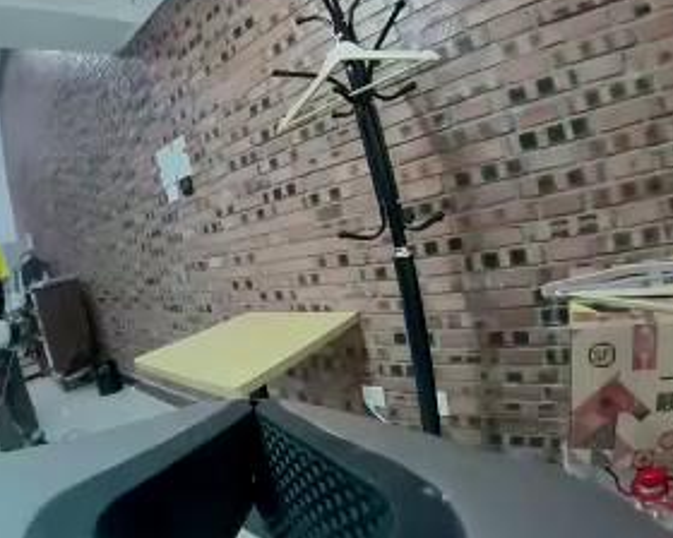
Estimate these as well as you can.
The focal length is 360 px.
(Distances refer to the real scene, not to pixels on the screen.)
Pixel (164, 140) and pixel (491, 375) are 6.3 ft apart.
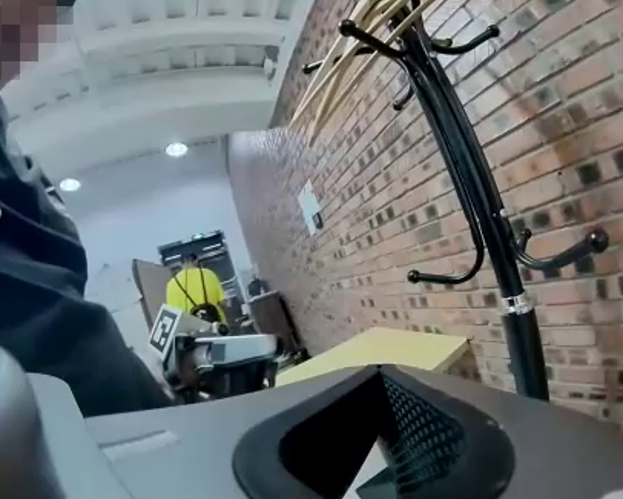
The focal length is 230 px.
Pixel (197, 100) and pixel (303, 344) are 10.0 ft apart.
